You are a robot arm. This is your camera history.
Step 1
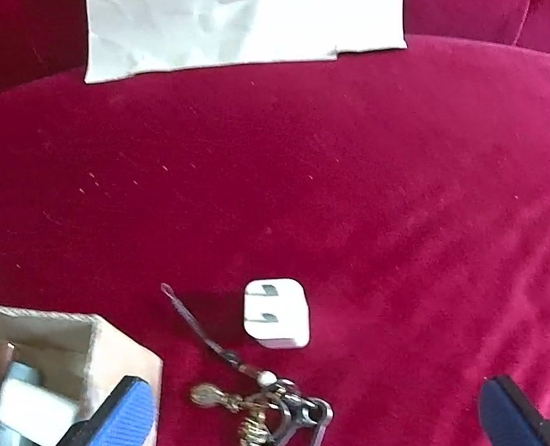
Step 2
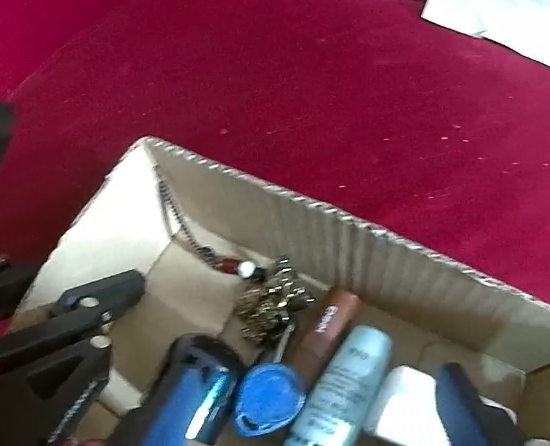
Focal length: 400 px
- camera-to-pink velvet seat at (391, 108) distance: 24.4 centimeters.
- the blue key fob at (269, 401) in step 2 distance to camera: 14.5 centimeters.
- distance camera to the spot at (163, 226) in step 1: 24.5 centimeters.
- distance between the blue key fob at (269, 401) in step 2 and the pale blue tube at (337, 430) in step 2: 2.9 centimeters.
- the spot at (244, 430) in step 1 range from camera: 17.2 centimeters.
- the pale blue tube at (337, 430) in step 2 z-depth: 13.6 centimeters.
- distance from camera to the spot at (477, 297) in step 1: 19.4 centimeters.
